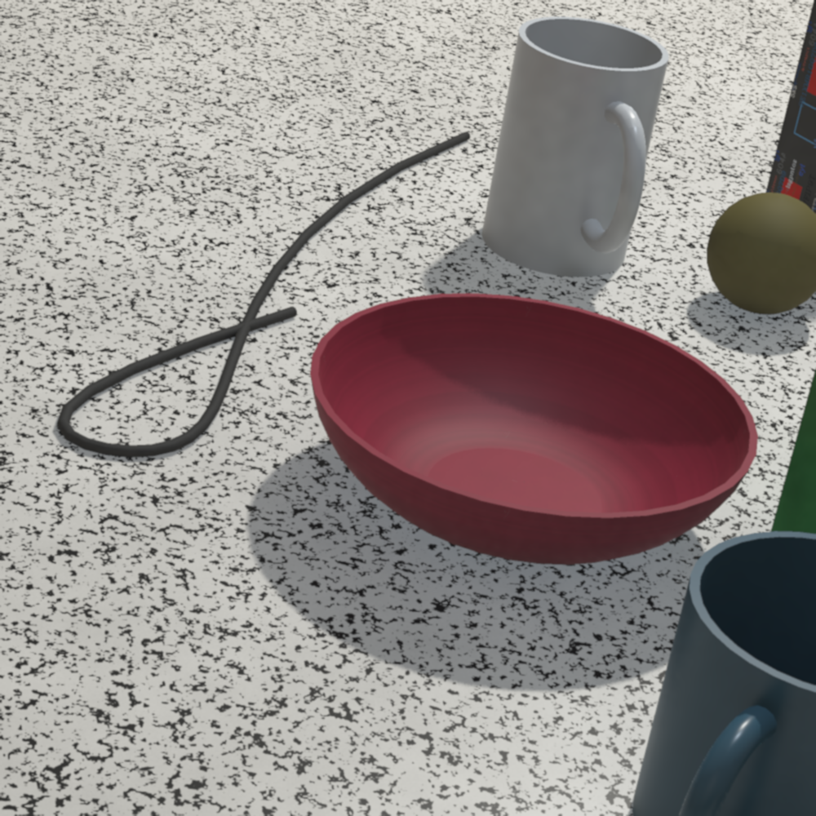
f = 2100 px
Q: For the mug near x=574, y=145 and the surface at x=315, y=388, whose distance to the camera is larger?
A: The mug near x=574, y=145 is farther.
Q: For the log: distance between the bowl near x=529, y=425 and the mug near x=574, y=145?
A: I get 176 mm.
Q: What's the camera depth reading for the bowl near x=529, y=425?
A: Roughly 841 mm from the viewpoint.
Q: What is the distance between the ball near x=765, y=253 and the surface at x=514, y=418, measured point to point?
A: Straight line: 177 mm.
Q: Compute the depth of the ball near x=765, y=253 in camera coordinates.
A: 951 mm, roughly.
